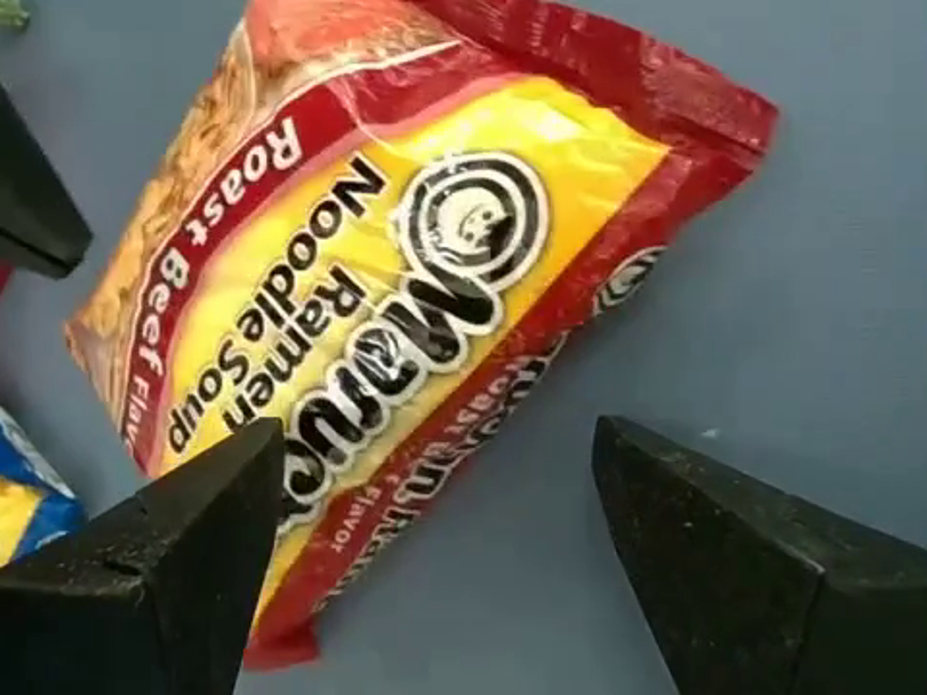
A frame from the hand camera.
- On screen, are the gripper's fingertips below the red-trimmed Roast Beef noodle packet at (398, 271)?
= yes
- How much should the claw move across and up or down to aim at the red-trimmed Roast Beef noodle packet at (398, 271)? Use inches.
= left by 0.4, then up by 1.1
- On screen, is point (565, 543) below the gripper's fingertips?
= yes
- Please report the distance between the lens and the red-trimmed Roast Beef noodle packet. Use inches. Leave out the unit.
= 4.3
